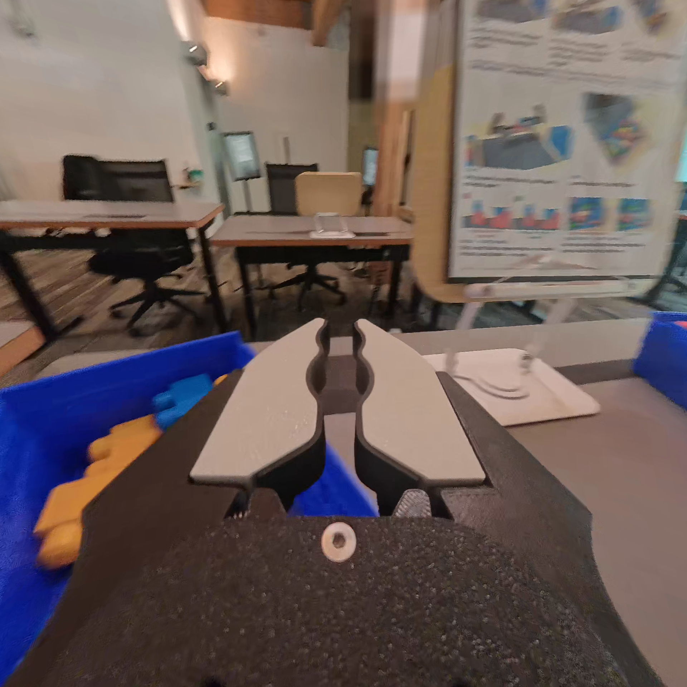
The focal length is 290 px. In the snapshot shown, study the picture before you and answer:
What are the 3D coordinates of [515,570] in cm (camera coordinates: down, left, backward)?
(3.6, -2.8, -4.6)

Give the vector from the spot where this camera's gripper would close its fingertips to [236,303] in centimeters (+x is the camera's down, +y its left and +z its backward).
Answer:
(-32.0, 88.2, -223.8)

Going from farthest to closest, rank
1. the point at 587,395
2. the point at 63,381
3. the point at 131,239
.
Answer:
the point at 131,239
the point at 587,395
the point at 63,381

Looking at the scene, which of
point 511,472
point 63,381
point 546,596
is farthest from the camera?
point 63,381

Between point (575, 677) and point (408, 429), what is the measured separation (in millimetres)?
45

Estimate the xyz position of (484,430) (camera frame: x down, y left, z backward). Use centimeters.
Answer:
(2.3, -3.7, -7.5)

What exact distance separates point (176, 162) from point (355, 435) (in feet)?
15.30

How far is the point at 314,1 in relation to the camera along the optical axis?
4675 mm

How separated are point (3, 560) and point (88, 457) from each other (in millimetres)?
132

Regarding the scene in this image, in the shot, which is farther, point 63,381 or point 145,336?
point 145,336

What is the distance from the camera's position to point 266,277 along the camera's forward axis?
9.658ft

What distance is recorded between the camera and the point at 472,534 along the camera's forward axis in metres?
0.05

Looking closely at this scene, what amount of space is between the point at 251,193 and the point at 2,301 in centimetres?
370.8

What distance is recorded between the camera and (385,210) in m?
2.50

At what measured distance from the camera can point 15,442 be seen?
9.52 inches

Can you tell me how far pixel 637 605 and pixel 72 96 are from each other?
5.16 m

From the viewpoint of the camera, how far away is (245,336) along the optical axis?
6.305 ft

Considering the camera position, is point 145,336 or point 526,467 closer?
point 526,467

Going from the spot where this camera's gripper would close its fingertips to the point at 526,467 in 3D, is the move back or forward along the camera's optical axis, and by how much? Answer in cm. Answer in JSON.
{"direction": "back", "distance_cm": 7.7}

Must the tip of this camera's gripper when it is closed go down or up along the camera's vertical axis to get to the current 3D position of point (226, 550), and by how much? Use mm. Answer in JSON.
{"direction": "down", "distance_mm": 44}

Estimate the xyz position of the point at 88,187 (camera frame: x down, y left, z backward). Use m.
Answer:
(-1.602, 2.619, -2.957)

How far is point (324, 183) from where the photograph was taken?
4.764ft

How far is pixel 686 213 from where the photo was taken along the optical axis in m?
2.32

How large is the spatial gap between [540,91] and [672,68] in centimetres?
16.6

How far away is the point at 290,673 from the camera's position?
36mm

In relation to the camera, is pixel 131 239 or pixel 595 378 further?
pixel 131 239

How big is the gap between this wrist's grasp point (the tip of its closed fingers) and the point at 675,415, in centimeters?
54.2
